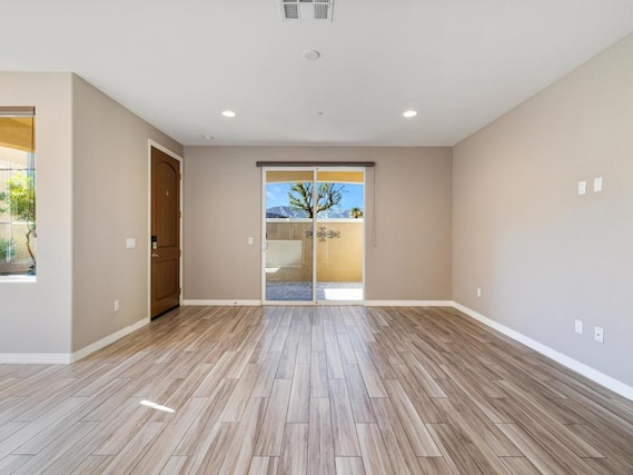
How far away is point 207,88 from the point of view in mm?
3137

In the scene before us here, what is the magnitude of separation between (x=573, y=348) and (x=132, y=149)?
5220 mm

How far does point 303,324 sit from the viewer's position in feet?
13.5

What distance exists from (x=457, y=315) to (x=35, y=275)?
17.1 feet

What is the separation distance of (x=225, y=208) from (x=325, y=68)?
314cm

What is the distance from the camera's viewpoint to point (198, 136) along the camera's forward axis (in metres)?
4.70

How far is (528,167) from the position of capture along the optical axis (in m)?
3.38

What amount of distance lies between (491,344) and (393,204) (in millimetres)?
2619

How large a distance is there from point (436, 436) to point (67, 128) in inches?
155

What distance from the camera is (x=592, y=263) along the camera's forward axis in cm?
260

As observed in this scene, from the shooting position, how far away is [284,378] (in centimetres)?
256

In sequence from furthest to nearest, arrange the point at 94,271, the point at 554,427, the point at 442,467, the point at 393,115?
the point at 393,115 > the point at 94,271 > the point at 554,427 > the point at 442,467

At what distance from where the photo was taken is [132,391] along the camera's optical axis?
2.35 m

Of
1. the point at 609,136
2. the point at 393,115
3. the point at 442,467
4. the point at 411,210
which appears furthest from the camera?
the point at 411,210

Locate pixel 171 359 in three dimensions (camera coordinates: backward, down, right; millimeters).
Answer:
(-2932, 1193, -1412)

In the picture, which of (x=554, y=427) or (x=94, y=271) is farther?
(x=94, y=271)

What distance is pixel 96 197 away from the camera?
10.3ft

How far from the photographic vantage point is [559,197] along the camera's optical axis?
2.97 metres

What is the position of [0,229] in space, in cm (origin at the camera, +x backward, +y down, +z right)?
(-294, -8, -311)

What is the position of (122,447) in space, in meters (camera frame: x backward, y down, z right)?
(-1.72, 1.21, -1.11)

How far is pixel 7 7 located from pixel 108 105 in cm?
132

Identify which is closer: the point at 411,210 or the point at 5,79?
the point at 5,79

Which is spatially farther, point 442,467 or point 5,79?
point 5,79
